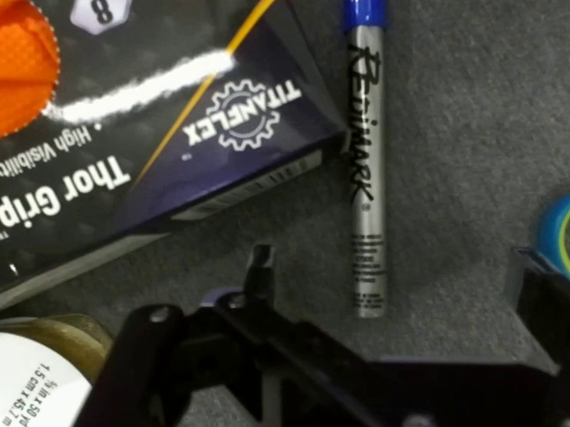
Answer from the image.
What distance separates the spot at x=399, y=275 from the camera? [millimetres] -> 183 millimetres
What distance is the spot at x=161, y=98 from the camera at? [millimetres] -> 131 millimetres
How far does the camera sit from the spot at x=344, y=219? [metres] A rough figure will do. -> 0.18 metres
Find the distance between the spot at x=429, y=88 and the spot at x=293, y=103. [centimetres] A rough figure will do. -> 8 centimetres
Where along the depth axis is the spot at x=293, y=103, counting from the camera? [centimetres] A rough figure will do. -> 13 centimetres
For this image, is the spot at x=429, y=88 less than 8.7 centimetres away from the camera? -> no
